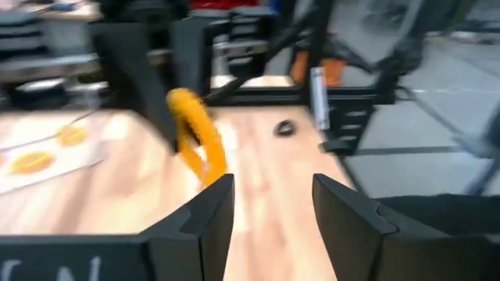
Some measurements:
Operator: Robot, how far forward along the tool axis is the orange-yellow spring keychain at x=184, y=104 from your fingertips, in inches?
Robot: 1.2 inches
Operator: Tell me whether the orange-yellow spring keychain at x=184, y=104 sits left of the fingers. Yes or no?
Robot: yes
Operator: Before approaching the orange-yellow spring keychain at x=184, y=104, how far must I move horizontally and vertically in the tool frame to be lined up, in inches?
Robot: left 1.7 inches, then up 1.2 inches
